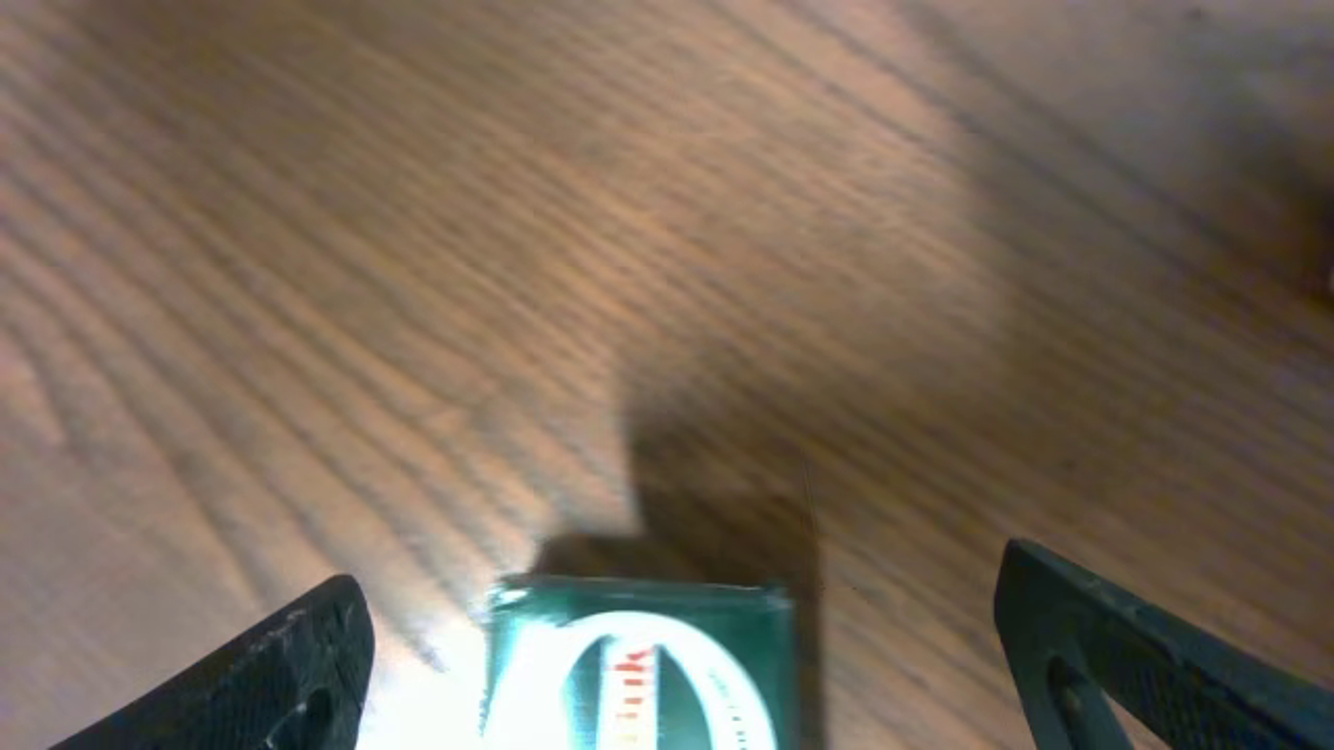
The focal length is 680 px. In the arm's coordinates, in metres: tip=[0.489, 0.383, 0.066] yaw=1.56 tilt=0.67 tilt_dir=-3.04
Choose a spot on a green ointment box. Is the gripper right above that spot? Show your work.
Green ointment box: pixel (640, 665)
Where the gripper would land: (677, 598)
Gap right in the image ≈ -0.007 m
Gap up in the image ≈ -0.012 m
Image right, in the arm's axes = (cos(yaw), sin(yaw)) = (cos(1.56), sin(1.56)) = (0.011, 1.000)
Image up, in the arm's axes = (-sin(yaw), cos(yaw)) = (-1.000, 0.011)
Move = gap right × image right + gap up × image up = -0.007 × (0.011, 1.000) + (-0.012) × (-1.000, 0.011) = (0.012, -0.007) m
Goal = tip + move = (0.489, 0.383) + (0.012, -0.007) = (0.501, 0.376) m
Length of the move = √(0.012² + (-0.007)²) = 0.014 m
Lined up (within 0.02 m)? 0.014 < 0.02, so yes
